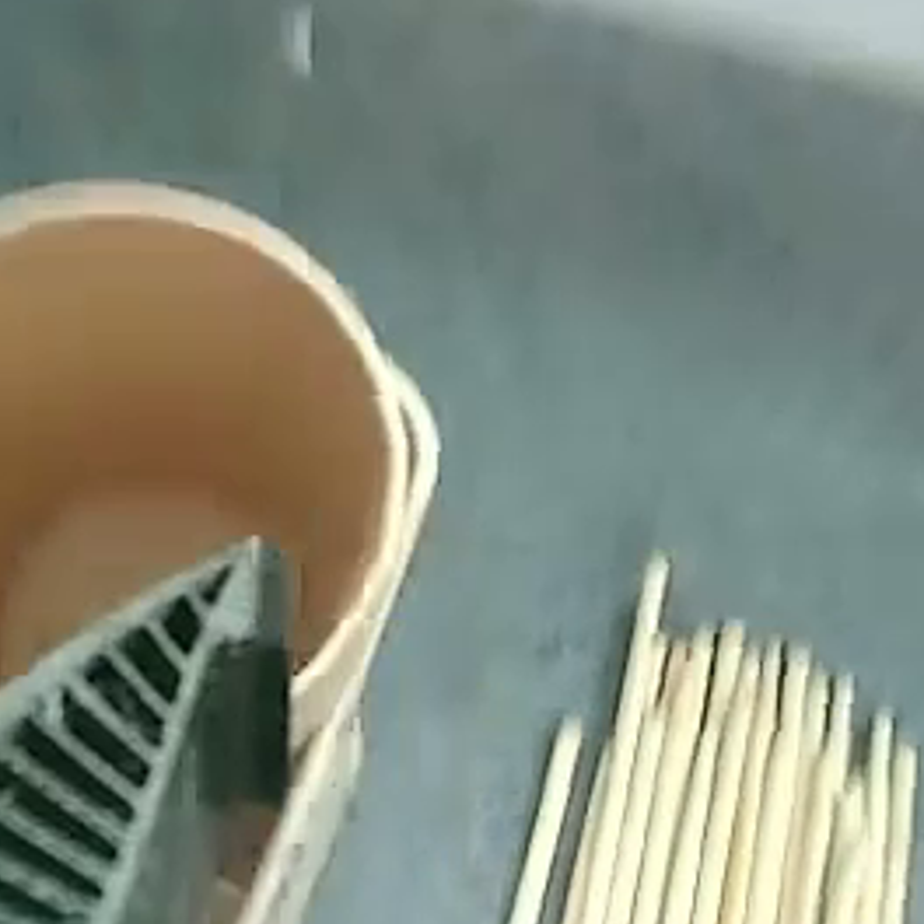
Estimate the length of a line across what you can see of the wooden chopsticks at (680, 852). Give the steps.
True size ~ 8.6 cm
Opposite edges: (530, 837), (906, 876)
Apparent size = sqrt((906 - 530)**2 + (876 - 837)**2) = 378 px
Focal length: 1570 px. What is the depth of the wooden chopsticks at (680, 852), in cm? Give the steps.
Distance = focal length * true size / apparent size = 1570 * 8.6 / 378 = 35.7 cm
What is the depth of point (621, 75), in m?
0.464
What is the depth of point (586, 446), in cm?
40.7
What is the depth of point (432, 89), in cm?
45.7
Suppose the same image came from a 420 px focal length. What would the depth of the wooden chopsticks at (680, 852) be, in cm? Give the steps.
Distance = focal length * true size / apparent size = 420 * 8.6 / 378 = 9.6 cm
